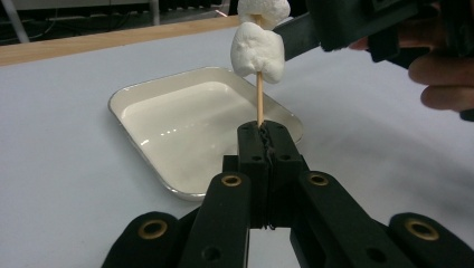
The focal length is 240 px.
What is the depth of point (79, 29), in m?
1.64
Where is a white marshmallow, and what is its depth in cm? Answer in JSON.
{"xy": [257, 50], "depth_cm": 13.3}
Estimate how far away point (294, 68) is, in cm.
37.7
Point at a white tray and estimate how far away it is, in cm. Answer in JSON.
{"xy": [181, 112], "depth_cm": 25.8}
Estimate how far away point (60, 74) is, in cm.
27.6
